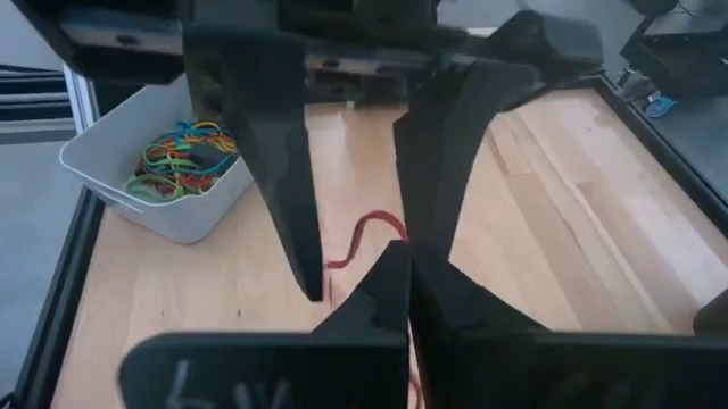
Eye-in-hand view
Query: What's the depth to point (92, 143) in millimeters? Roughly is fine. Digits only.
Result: 357
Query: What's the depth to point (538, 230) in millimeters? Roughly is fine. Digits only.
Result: 432
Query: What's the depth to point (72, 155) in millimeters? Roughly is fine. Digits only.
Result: 341
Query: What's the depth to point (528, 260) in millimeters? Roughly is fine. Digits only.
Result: 405
